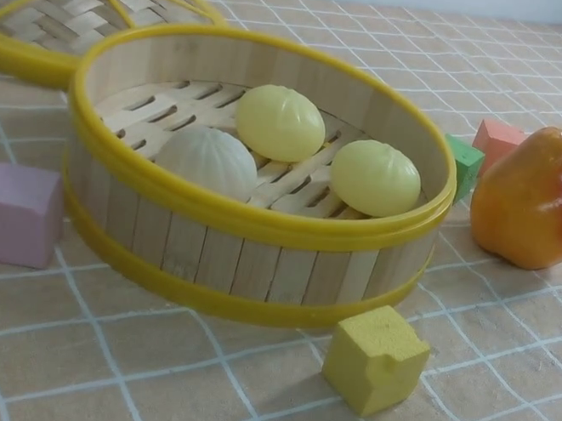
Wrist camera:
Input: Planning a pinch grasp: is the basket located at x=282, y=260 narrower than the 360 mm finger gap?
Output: Yes
